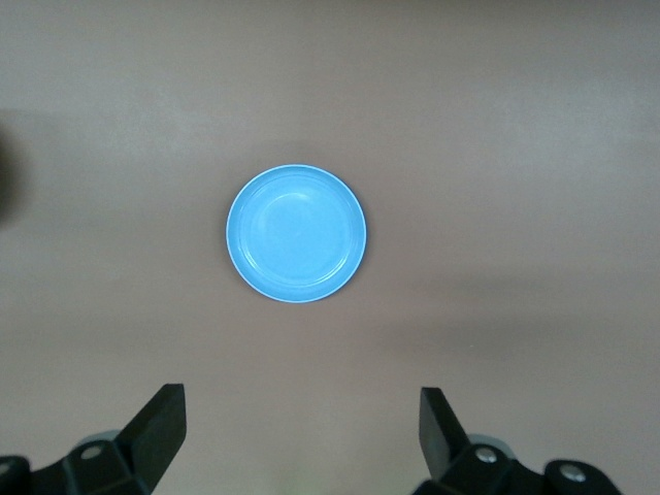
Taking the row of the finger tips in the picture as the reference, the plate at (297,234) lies above it.
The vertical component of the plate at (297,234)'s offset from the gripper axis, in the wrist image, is 3.2 cm up.
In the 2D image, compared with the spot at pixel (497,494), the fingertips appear higher.
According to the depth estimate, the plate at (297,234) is 58.7 cm from the camera.
